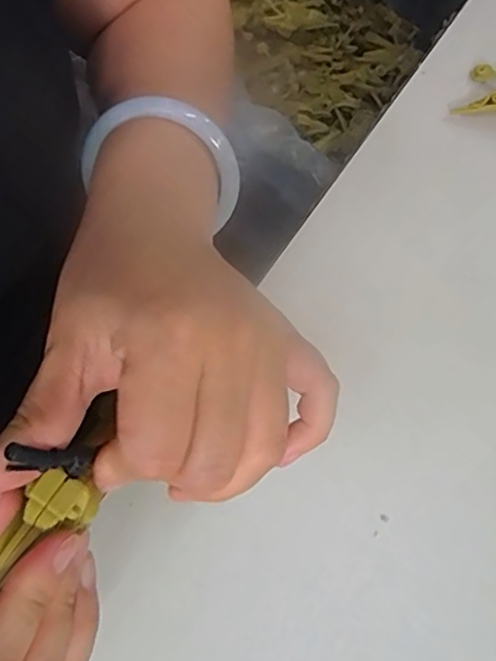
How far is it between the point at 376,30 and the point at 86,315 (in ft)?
2.528

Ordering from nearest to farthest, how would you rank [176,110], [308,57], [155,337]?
[155,337]
[176,110]
[308,57]

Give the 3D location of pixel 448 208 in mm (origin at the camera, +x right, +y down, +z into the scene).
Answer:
(120, -74, 353)

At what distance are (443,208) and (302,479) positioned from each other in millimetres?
181

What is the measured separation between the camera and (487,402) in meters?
0.311

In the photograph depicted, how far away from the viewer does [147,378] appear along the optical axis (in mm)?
161

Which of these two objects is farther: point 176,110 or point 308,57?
point 308,57

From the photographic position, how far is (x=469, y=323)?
32.5 cm

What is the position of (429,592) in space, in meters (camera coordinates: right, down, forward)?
(0.084, 0.119, 0.279)

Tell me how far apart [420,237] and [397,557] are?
6.89 inches

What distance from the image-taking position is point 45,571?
0.569ft

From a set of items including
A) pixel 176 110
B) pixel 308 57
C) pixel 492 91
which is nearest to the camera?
pixel 176 110

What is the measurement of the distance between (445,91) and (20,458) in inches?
13.73

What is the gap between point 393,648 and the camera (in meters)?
0.271

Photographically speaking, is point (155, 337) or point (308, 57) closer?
point (155, 337)

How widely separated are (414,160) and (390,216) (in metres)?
0.046

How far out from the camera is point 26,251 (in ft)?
1.325

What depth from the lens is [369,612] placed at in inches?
10.89

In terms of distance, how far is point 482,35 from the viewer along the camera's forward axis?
1.314ft

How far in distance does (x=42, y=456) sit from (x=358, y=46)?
75.7cm

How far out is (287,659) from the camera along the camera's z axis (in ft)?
0.883

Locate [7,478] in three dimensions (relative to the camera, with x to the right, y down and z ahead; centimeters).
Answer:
(-6.6, 4.0, 16.9)

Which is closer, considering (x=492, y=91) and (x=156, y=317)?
(x=156, y=317)
